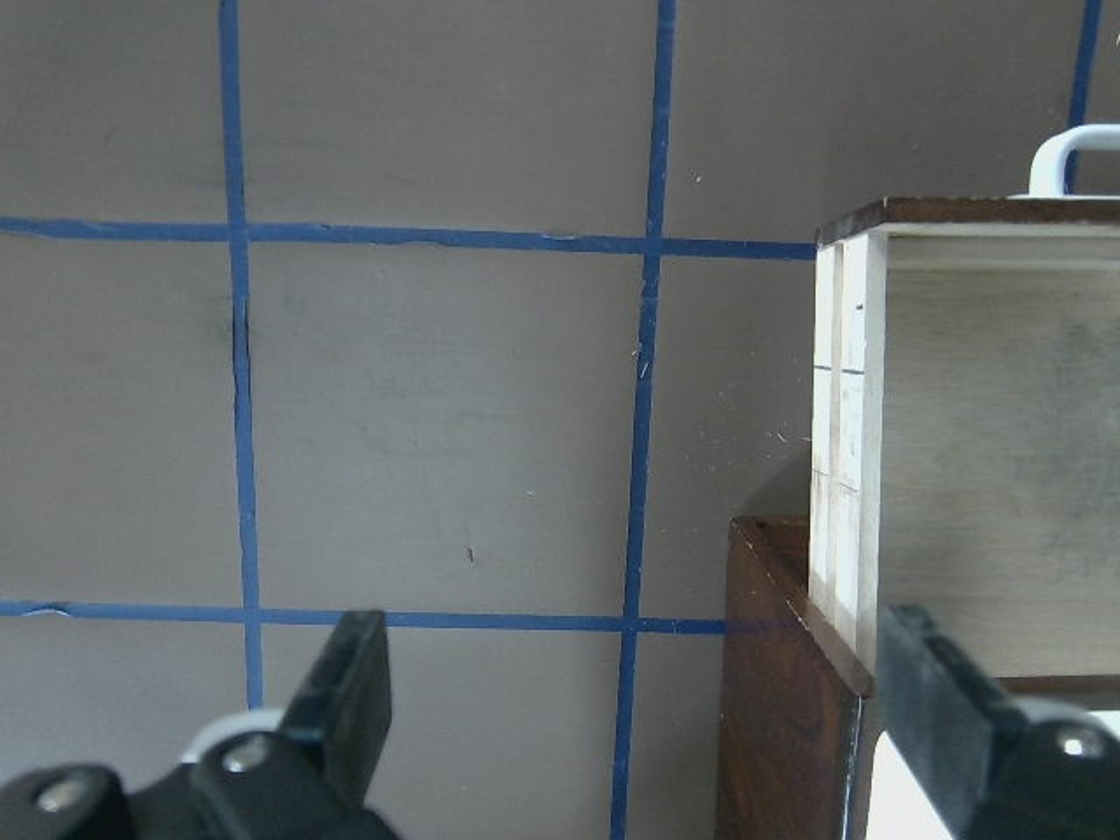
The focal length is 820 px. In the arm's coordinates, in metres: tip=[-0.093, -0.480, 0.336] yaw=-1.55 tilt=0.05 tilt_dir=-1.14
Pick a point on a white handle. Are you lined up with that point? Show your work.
White handle: at (1094, 139)
Going straight down, the gripper lands at: (582, 378)
Offset right in the image ≈ 0.207 m
Offset up in the image ≈ 0.113 m
Image right, in the arm's axes = (cos(yaw), sin(yaw)) = (cos(-1.55), sin(-1.55)) = (0.021, -1.000)
Image up, in the arm's axes = (-sin(yaw), cos(yaw)) = (1.000, 0.021)
Move = offset right × image right + offset up × image up = 0.207 × (0.021, -1.000) + 0.113 × (1.000, 0.021) = (0.117, -0.205) m
Target = tip + move = (-0.093, -0.480) + (0.117, -0.205) = (0.024, -0.685) m
Length of the move = √(0.117² + (-0.205)²) = 0.236 m
Lined up (within 0.02 m)? 0.236 ≥ 0.02, so no
